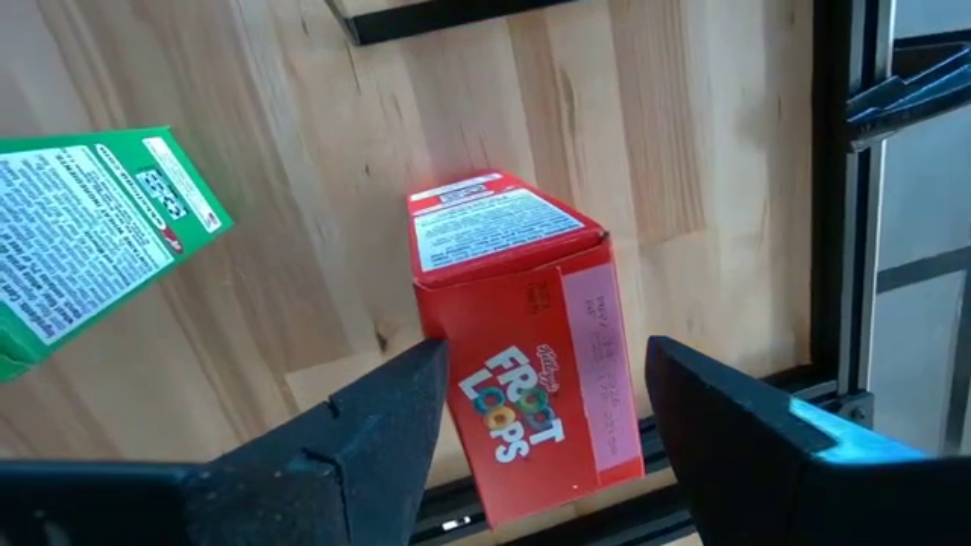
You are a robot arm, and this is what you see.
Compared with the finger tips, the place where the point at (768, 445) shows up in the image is lower.
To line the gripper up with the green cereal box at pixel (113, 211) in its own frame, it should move 11.5 centimeters to the left and 2.5 centimeters up.
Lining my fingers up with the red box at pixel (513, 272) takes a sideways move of 0.7 centimeters to the left.
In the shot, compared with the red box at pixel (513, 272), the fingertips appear lower.
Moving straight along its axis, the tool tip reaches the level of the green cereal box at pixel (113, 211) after 3.5 centimeters.
